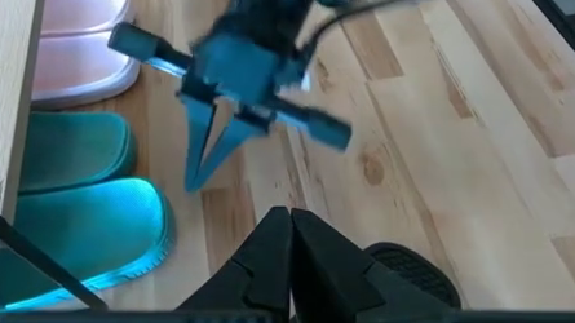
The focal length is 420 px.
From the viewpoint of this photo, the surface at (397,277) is 7.2 centimeters away.
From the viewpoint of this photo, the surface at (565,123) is 40.7 centimeters away.
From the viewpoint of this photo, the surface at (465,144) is 39.3 centimeters away.
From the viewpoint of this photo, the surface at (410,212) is 35.6 centimeters away.
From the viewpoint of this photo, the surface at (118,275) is 31.0 centimeters away.
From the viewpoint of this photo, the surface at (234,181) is 36.9 centimeters away.
